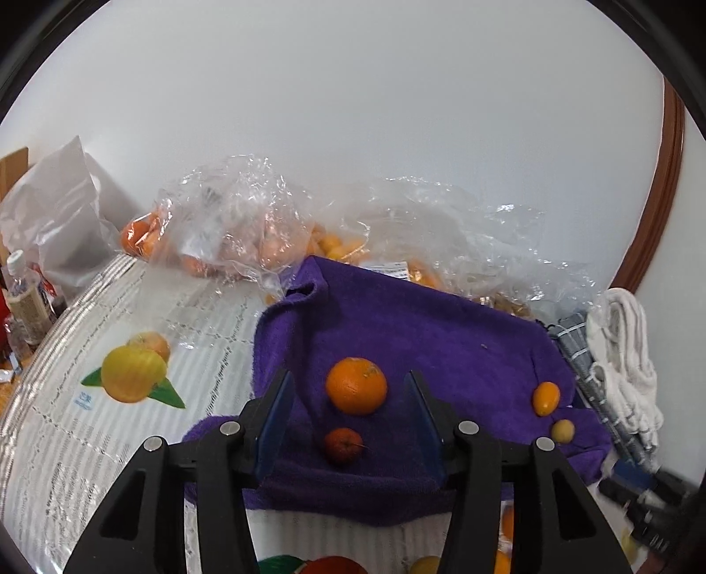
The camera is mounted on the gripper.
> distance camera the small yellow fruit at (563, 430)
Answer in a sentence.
The small yellow fruit at (563, 430) appears at a camera distance of 18.5 cm.
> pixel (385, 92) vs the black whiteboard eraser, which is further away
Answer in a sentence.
I can't spot any black whiteboard eraser.
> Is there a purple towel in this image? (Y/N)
Y
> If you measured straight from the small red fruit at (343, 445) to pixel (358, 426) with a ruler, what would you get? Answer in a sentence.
Going straight from the small red fruit at (343, 445) to pixel (358, 426) covers 3.0 cm.
